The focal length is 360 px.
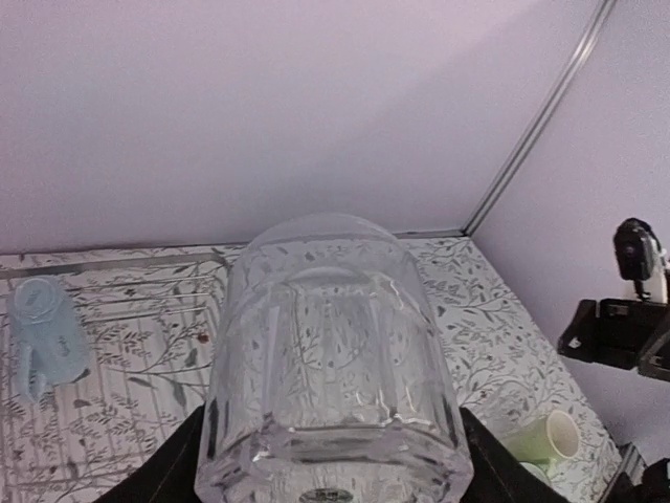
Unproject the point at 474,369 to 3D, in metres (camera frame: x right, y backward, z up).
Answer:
(0.255, -0.577, -0.218)

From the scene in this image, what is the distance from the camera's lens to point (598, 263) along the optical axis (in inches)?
25.62

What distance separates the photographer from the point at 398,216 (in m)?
0.780

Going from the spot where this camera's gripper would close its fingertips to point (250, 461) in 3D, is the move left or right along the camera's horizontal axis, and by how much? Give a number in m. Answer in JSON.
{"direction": "left", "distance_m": 0.017}

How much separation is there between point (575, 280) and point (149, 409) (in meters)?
0.866

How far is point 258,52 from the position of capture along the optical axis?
0.395m

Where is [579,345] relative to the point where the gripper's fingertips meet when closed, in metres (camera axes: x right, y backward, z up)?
(0.237, -0.184, -0.043)

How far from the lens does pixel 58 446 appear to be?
268 millimetres

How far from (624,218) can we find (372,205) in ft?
1.850

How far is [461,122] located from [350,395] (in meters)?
0.687

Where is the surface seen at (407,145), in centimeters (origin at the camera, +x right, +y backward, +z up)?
(14.0, -63.1, 18.7)

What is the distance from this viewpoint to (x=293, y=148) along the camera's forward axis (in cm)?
52.9

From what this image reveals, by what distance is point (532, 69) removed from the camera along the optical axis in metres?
0.611

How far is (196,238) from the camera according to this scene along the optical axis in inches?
22.43

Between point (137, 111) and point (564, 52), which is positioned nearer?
point (137, 111)

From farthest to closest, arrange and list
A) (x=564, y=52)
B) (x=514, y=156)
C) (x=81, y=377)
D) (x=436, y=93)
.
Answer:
(x=514, y=156) → (x=564, y=52) → (x=436, y=93) → (x=81, y=377)

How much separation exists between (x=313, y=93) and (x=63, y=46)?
336 millimetres

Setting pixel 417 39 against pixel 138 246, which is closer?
pixel 417 39

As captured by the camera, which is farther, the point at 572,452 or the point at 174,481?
the point at 572,452

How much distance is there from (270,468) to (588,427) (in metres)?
0.815

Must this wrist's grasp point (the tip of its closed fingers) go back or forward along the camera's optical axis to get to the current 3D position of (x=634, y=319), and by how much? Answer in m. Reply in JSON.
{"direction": "forward", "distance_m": 0.160}

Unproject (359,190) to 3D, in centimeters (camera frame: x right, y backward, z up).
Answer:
(5.2, -66.3, 10.6)

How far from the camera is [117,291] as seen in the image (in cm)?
44.2

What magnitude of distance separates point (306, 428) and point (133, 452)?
37.6 cm

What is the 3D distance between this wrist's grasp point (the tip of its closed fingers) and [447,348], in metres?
0.553

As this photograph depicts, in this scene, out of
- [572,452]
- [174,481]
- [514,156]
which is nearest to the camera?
[174,481]

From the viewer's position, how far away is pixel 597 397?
62.2 cm
